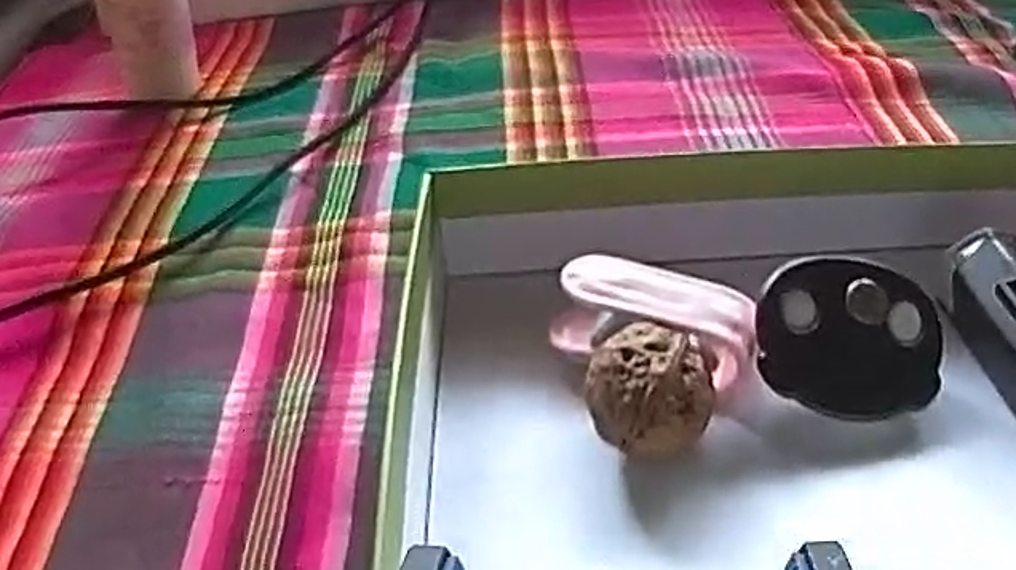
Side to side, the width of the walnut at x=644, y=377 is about 2.7 centimeters.
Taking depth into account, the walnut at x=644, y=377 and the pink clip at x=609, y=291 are 2.8 centimeters apart.
